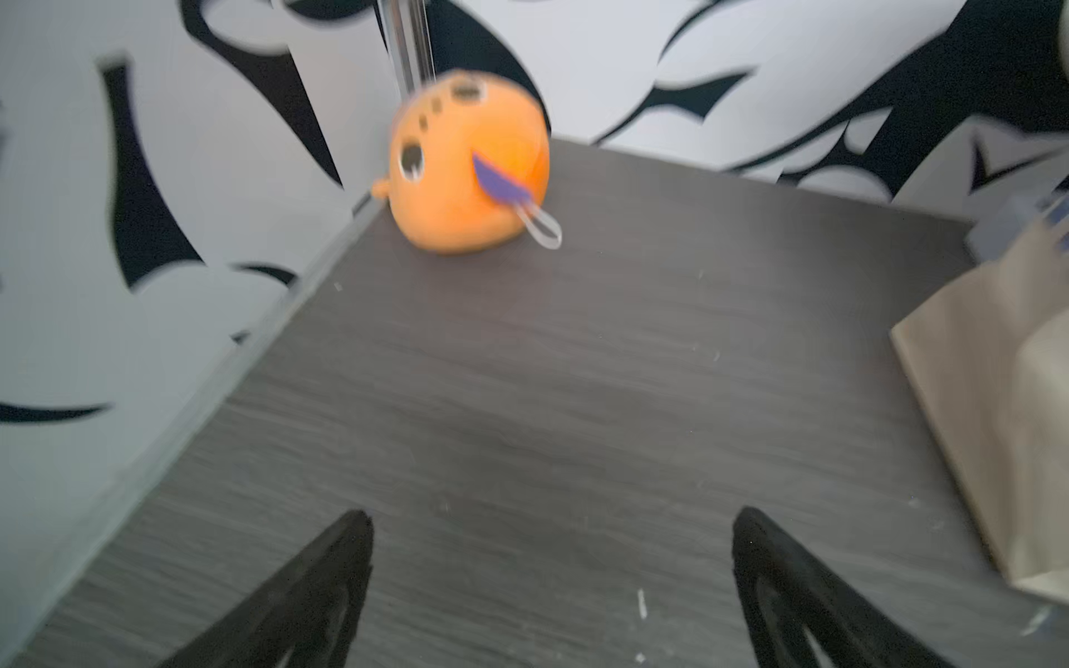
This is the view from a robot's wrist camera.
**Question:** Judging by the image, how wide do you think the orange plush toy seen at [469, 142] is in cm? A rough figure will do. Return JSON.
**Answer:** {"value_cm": 10}

